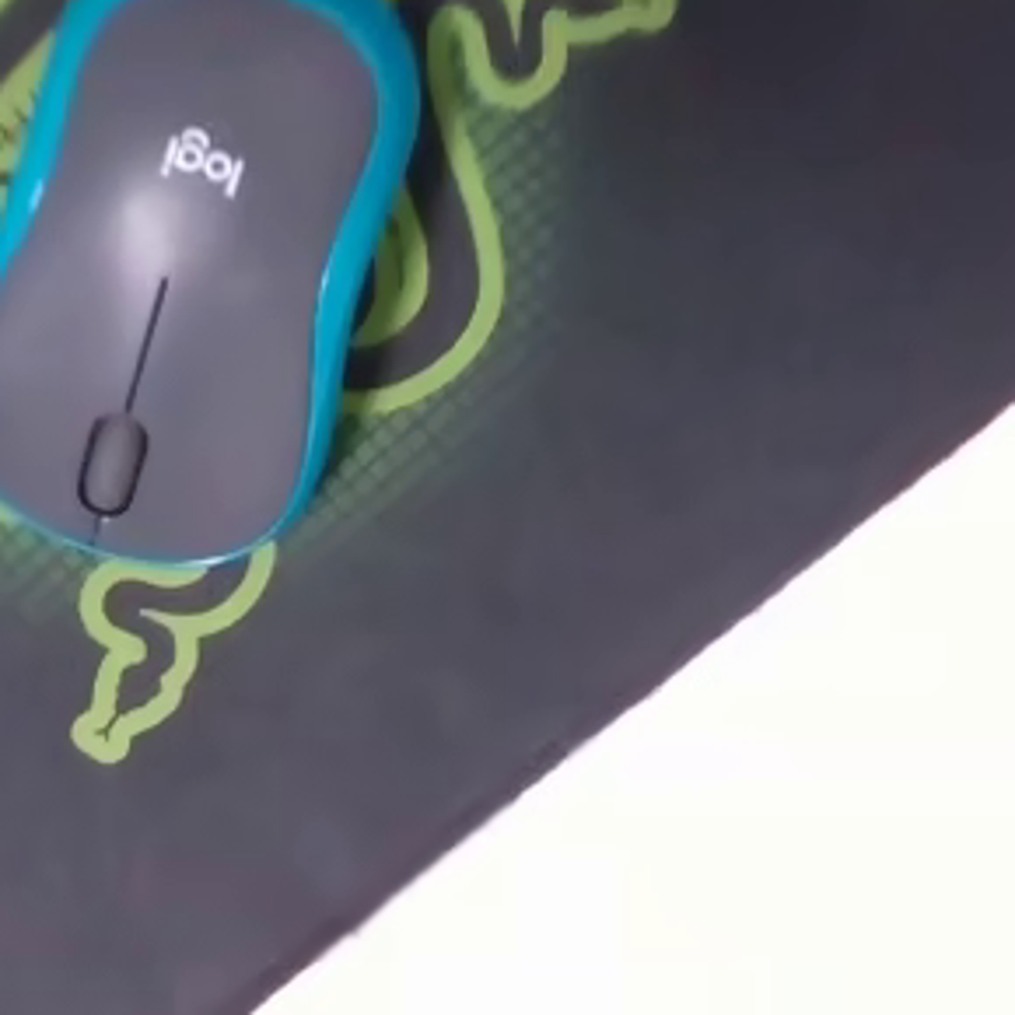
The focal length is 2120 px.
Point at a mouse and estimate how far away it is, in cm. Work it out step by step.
Pixel: (155, 313)
Opposite edges: (9, 196), (361, 292)
Apparent size = sqrt((361 - 9)**2 + (292 - 196)**2) = 365 px
Actual size ~ 5.2 cm
Depth = focal length * actual size / apparent size = 2120 * 5.2 / 365 = 30.2 cm
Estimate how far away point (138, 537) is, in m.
0.32
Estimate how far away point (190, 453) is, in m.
0.31
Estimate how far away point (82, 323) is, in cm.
30.3
